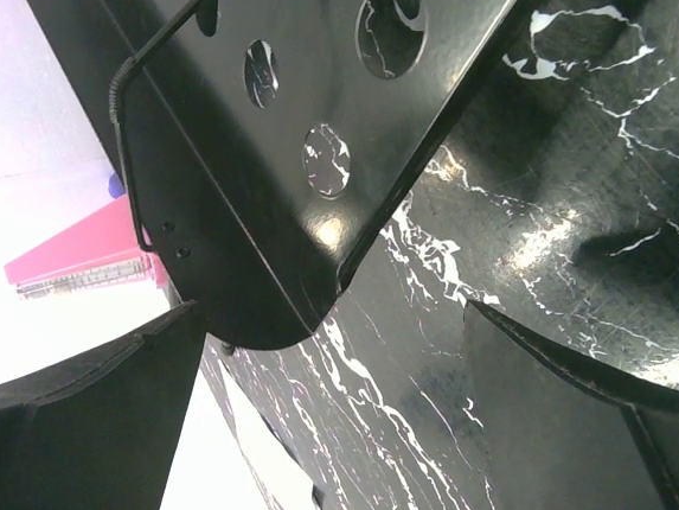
the desk located at x=508, y=217 depth (from camera) (inches): 6.2
the metronome located at x=88, y=259 distance from viewpoint (inches): 18.7
the spot at x=217, y=486 depth estimate (inches): 36.2
camera depth of the spot at x=376, y=433 (inches): 12.6
the spot at x=1, y=422-to-spot at x=274, y=287 depth gap (inches): 4.8
the spot at x=463, y=57 compared to the spot at x=353, y=65, nearer: spot at x=463, y=57
viewer distance to the spot at x=11, y=201 (inches): 28.8
point-to-point distance the metronome located at x=88, y=259–the spot at x=1, y=422 (inches): 18.4
